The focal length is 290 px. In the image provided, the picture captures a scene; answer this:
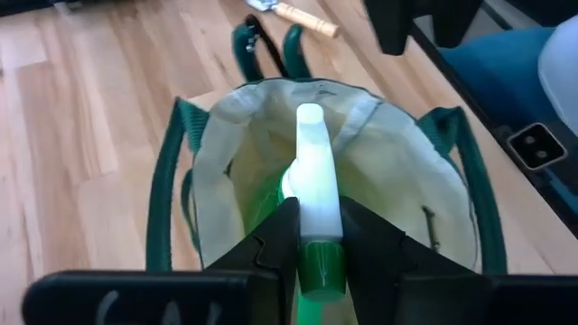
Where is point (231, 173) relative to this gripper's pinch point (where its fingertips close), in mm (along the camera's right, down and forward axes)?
(-45, -14, 63)

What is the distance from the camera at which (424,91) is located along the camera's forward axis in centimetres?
37.9

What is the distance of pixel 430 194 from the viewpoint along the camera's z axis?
174 mm

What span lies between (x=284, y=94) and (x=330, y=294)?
5.04 inches

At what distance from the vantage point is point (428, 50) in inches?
16.10

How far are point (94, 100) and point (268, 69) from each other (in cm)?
20.4

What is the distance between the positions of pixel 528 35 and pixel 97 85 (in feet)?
2.792

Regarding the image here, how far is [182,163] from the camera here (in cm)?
30.6

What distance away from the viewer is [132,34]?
373 mm

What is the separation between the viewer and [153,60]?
36.0 centimetres

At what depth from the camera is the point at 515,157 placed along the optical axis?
1.118ft

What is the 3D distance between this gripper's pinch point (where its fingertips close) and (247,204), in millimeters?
75

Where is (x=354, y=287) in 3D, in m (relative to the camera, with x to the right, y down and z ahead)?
(0.018, 0.035, 0.084)

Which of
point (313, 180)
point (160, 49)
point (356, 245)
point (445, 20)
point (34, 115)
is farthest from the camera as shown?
point (160, 49)

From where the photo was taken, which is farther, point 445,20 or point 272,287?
point 445,20

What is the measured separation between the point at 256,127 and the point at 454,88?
0.324 meters

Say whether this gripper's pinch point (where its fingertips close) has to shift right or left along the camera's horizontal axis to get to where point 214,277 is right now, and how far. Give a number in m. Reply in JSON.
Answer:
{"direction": "left", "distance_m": 0.019}

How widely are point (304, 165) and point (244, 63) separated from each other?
9.8cm

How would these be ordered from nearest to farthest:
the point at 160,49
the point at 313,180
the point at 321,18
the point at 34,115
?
the point at 313,180 → the point at 34,115 → the point at 160,49 → the point at 321,18

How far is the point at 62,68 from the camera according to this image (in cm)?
34.2

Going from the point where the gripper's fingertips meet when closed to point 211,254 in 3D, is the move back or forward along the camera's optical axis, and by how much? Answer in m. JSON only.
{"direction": "forward", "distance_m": 0.033}

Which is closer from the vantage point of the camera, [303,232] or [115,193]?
[303,232]

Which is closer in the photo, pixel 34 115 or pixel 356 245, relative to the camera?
pixel 356 245

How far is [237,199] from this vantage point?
17.0cm

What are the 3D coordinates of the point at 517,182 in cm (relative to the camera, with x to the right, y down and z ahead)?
(26.3, 2.0, 33.5)

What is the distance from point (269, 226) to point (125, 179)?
0.271 m

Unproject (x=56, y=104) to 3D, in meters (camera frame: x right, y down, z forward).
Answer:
(-0.262, -0.068, 0.323)
